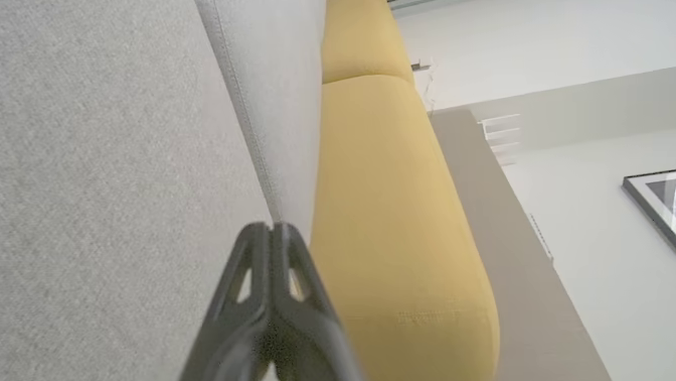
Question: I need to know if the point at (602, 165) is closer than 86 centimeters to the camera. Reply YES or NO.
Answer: NO

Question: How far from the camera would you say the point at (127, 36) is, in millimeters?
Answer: approximately 262 millimeters

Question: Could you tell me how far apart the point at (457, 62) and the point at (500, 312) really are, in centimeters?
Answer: approximately 138.6 centimeters

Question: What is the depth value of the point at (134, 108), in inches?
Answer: approximately 10.2 inches

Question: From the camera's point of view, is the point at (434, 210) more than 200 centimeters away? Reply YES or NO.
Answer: NO

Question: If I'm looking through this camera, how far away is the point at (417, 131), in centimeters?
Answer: approximately 134.3 centimeters

